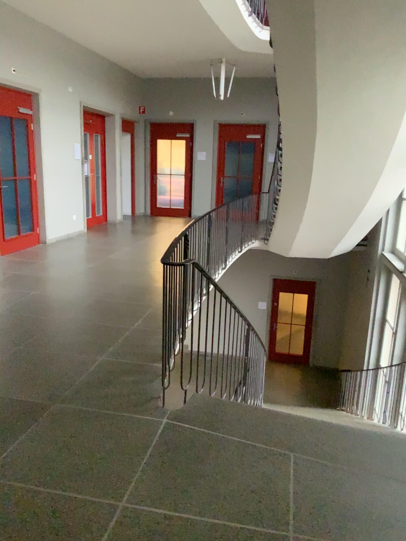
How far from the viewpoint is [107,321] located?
4.08 meters

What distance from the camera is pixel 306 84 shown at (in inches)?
155

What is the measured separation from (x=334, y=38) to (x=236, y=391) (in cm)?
298

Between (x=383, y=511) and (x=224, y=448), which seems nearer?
(x=383, y=511)

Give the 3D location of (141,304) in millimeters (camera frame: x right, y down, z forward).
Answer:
(-614, 404, 4559)

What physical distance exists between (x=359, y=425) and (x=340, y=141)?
9.69 ft

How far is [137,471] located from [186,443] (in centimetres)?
32

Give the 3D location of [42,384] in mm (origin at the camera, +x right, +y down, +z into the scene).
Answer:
(-1040, 782, 2924)

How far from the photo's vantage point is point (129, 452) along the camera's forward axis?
7.48 ft

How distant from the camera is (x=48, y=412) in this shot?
2605mm

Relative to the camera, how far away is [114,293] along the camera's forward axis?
488 centimetres

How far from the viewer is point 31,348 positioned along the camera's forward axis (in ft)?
11.4

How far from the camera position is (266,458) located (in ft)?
7.45

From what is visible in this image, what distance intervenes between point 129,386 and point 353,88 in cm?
306

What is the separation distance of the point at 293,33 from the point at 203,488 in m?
3.25

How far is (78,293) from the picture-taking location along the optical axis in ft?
15.9

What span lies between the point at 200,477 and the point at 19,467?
0.87 meters

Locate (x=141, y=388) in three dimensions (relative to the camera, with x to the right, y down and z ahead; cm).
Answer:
(-39, 81, 292)

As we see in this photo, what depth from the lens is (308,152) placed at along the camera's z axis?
464cm
